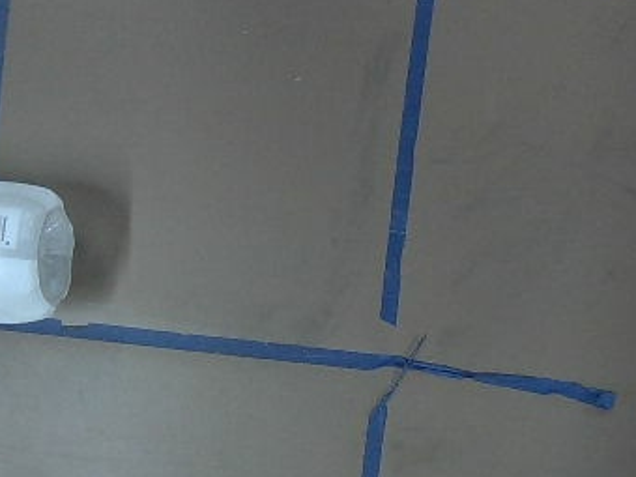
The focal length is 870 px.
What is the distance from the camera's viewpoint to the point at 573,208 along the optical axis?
0.500 metres

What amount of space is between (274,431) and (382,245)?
0.413 ft

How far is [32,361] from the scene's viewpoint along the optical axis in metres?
0.512

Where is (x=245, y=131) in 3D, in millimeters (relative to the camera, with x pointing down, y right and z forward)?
(-61, -41, 510)

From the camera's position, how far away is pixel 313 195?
507 mm

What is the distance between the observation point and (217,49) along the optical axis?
0.511 m

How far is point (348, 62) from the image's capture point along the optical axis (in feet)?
1.666

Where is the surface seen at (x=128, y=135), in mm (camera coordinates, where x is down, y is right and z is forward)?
(-59, -110, 513)

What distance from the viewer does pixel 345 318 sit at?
50.4 cm

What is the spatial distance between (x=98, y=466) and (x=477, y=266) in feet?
0.828

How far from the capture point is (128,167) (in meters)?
0.512

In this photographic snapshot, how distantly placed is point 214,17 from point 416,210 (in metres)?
0.160

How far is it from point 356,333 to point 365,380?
2.8 centimetres

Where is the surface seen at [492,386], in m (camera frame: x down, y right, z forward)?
(0.086, 0.102, 0.499)

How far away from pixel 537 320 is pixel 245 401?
0.177 m

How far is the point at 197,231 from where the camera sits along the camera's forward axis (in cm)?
51.0

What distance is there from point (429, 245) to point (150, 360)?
0.578 ft

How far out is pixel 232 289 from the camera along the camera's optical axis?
1.666 feet
